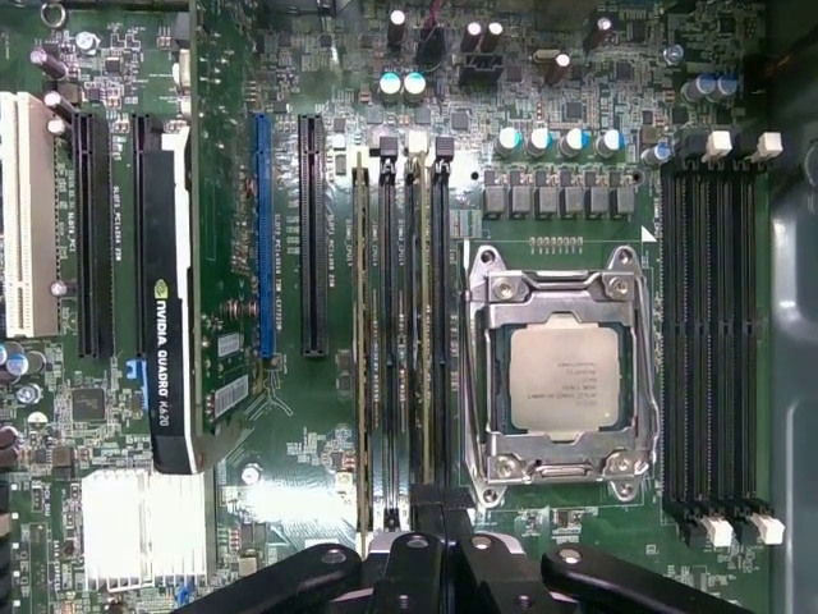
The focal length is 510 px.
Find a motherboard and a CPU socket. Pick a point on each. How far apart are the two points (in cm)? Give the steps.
Motherboard: at (339, 256), depth ~ 19.7 cm
CPU socket: at (557, 344), depth ~ 19.5 cm
Gap across the image ~ 9.1 cm
Depth gap = 19.7 - 19.5 = 0.2 cm
Total distance = sqrt(gap across the image**2 + depth gap**2) = sqrt(9.1**2 + 0.2**2) = 9.1 cm
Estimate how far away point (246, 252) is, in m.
0.165
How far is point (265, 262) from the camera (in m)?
0.192
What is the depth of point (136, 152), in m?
0.186
